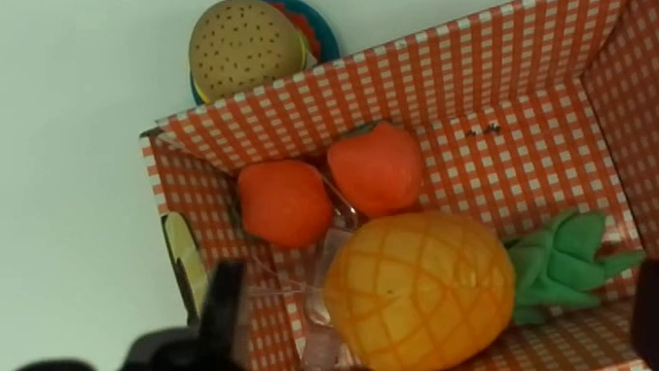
A string stretched from pixel (62, 79) to the burger at (245, 48) would measure 6.4 in.
A string stretched from the pineapple toy at (419, 296) to pixel (236, 235) would measure 4.6 in.
A string stretched from pixel (338, 4) to pixel (378, 303) would measure 8.2 in.
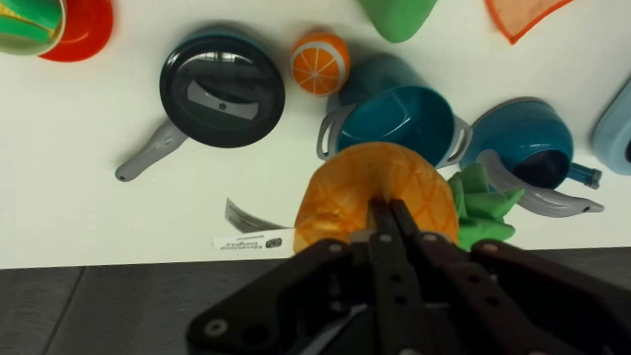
A string stretched from the lidded pan at (222, 93) to the pineapple toy at (340, 197) would measure 8.4 in.
A string stretched from pixel (276, 128) to the teal kettle at (517, 138) would measure 10.5 in.
A string stretched from pixel (34, 67) to pixel (560, 53) would measure 20.8 in.
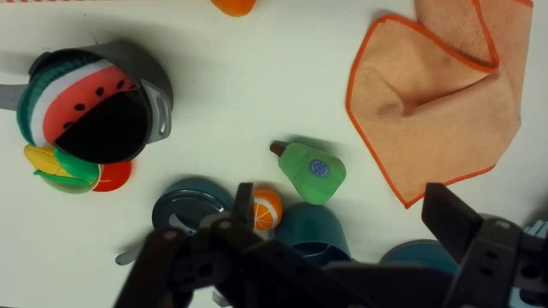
A string stretched from pixel (400, 97) to the pot at (314, 226) would measure 7.4 in.
A string stretched from pixel (81, 70) to pixel (63, 283) would measure 16.9 in.
A string stretched from pixel (475, 283) to pixel (198, 218) would measure 14.9 in.
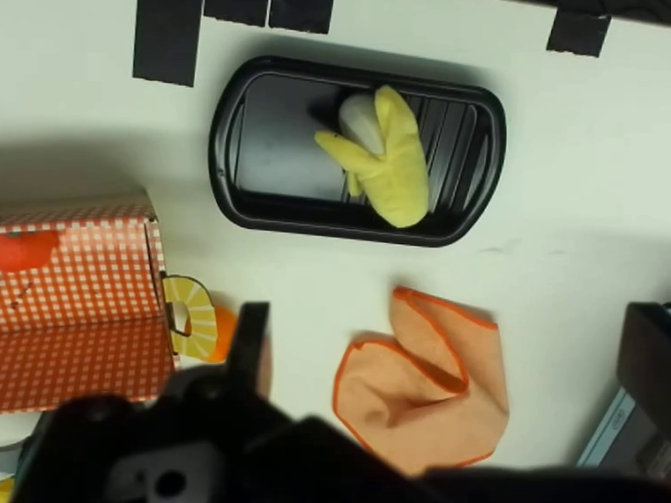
A string stretched from the black tray at (279, 137) to the basket at (58, 366) would measure 11.5 in.
A string stretched from pixel (274, 368) to the yellow banana at (401, 182) would measure 10.5 in.
A string stretched from pixel (275, 85) to pixel (122, 275) would measure 9.2 in.
